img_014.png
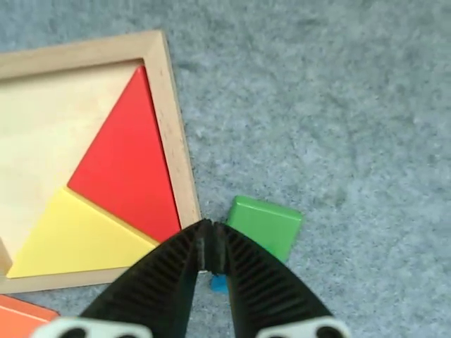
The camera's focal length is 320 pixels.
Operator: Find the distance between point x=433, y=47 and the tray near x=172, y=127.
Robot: Around 11.7 cm, point to point.
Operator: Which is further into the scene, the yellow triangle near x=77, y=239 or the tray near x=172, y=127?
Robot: The yellow triangle, it's more distant.
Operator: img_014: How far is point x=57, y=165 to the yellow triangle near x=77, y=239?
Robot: About 3.9 cm.
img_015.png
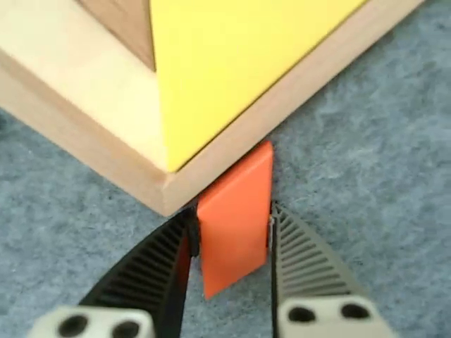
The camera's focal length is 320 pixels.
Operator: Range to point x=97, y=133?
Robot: It's roughly 9.5 cm from the lens.
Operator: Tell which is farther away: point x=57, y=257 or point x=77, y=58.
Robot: Point x=57, y=257, I'd say.
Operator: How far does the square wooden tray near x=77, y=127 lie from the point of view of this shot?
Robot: The camera is 9.3 cm from the square wooden tray near x=77, y=127.
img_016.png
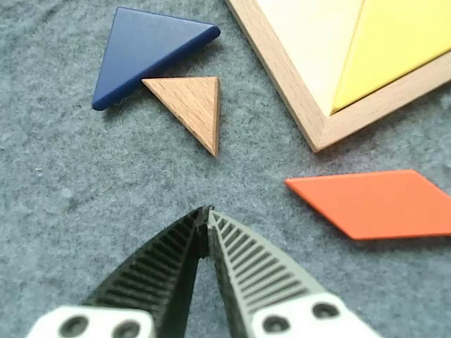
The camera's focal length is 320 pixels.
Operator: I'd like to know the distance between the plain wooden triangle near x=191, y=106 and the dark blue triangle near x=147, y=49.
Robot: They're about 3.3 cm apart.
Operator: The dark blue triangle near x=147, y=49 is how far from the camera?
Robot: Around 13.8 cm.
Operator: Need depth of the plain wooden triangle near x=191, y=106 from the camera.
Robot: It's 13.3 cm away.
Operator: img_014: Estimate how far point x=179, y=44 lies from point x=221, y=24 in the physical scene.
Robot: My estimate is 2.0 cm.
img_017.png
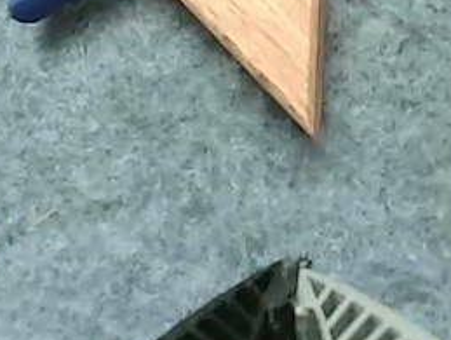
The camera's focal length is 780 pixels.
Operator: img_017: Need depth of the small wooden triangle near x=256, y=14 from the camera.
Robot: Estimated at 13.4 cm.
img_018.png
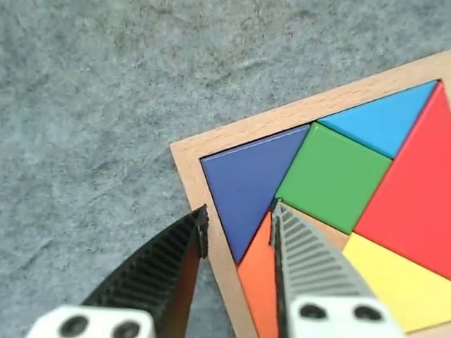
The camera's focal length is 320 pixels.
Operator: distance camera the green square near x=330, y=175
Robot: About 13.0 cm.
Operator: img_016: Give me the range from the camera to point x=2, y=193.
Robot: About 15.3 cm from the camera.
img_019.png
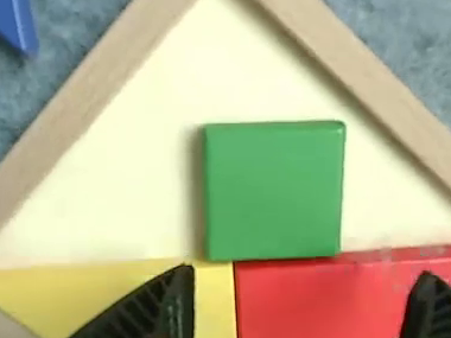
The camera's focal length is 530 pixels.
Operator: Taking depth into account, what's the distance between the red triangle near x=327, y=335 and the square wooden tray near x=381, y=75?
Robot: Around 7.1 cm.
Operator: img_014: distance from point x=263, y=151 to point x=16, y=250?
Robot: Close to 14.5 cm.
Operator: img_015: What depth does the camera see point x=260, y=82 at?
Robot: It's about 8.5 cm away.
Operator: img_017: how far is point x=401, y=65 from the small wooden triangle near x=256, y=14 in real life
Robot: It's about 2.7 cm.
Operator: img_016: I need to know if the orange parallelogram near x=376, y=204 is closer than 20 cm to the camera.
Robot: Yes.
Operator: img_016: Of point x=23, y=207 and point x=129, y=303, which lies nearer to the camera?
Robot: Point x=129, y=303 is the nearer one.
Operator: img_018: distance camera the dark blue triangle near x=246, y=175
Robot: It's about 13.2 cm away.
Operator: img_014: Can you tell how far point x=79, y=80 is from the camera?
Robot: Depth: 13.9 cm.
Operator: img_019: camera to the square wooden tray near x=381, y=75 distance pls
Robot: Close to 12.8 cm.
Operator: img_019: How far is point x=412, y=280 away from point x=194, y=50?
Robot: Roughly 8.3 cm in a straight line.
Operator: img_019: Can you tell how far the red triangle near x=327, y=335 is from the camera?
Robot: It's 14.6 cm away.
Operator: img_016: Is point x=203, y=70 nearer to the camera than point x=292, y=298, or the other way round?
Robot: point x=292, y=298
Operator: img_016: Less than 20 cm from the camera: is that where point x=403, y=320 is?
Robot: Yes.
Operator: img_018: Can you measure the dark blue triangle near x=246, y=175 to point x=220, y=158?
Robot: Somewhere around 1.3 cm.
